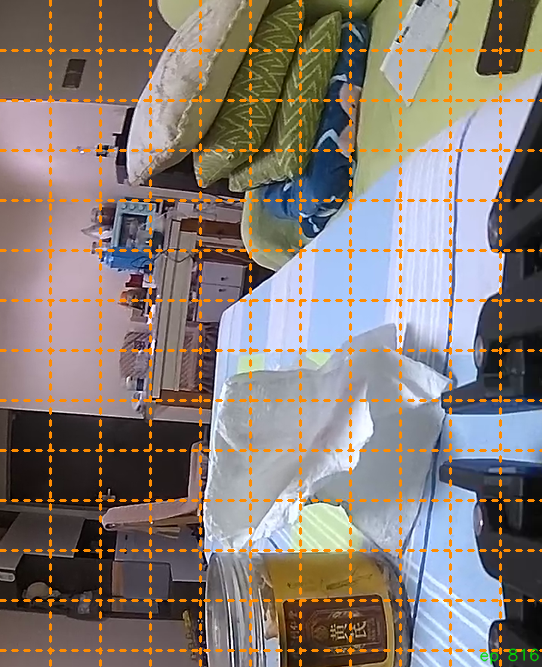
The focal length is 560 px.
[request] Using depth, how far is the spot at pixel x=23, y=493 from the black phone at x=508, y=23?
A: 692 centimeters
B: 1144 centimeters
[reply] A
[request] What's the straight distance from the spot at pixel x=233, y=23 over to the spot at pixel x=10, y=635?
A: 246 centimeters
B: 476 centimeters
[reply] B
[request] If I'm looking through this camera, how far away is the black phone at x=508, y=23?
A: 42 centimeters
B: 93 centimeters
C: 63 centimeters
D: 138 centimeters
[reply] C
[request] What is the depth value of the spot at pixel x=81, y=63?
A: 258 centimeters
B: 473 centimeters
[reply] A
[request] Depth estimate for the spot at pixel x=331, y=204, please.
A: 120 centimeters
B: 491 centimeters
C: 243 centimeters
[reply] A
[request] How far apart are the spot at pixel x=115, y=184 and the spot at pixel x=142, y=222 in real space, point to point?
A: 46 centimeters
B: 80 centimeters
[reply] A
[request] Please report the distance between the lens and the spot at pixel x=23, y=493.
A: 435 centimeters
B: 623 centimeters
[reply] B
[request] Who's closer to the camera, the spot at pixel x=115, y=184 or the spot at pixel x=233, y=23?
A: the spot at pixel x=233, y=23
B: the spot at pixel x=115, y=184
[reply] A
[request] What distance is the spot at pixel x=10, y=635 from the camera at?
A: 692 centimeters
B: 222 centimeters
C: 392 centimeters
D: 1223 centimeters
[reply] C
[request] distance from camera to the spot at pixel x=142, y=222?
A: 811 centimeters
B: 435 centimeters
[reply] B
